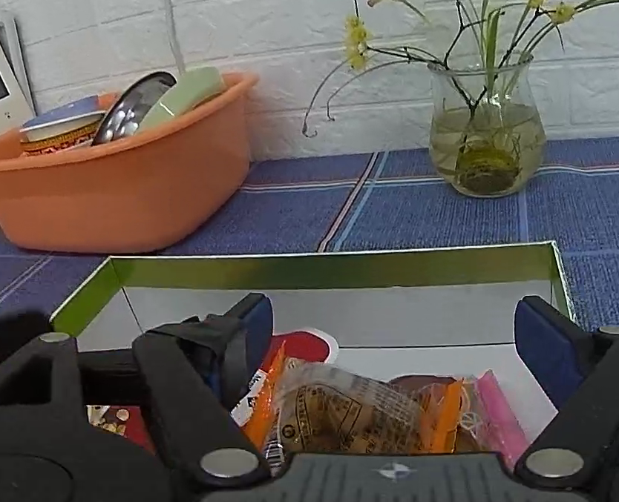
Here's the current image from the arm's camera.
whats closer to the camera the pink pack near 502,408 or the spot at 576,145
The pink pack near 502,408
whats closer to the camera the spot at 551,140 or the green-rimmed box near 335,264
The green-rimmed box near 335,264
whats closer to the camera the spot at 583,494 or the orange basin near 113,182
The spot at 583,494
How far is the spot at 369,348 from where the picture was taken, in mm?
335 mm
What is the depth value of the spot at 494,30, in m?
0.40 m
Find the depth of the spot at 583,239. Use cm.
39 cm
